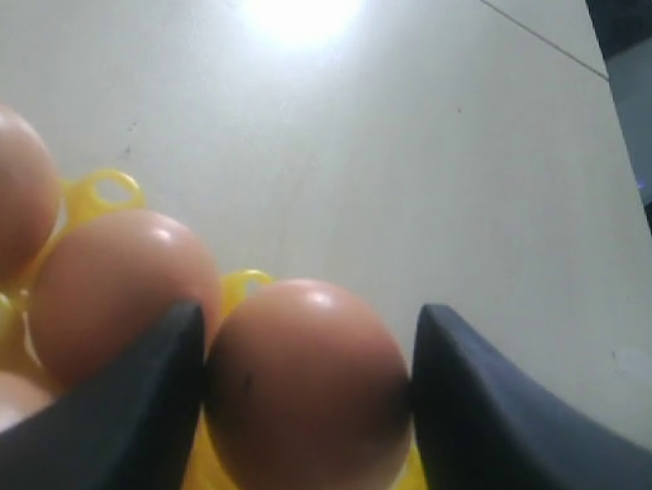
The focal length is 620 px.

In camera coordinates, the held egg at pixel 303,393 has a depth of 0.107 meters.
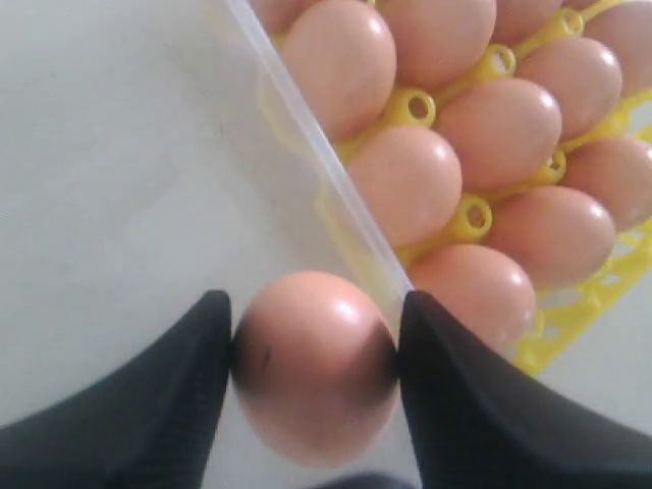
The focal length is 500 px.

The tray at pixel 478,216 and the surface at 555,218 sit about 0.028 meters from each other.
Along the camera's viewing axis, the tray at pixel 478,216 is 0.200 meters out.
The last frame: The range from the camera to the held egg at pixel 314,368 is 0.110 meters.
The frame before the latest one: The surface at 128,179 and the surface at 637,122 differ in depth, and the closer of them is the surface at 128,179.
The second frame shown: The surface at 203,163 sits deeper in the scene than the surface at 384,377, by 0.089 meters.
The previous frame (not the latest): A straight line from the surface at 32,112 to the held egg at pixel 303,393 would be 0.178 meters long.
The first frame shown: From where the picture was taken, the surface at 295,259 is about 0.252 meters away.
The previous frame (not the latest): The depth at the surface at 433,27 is 0.440 meters.
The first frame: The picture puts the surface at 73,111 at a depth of 0.239 meters.
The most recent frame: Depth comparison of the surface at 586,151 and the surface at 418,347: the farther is the surface at 586,151.
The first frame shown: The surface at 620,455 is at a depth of 0.073 meters.
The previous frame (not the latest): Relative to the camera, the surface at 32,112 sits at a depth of 0.230 meters.
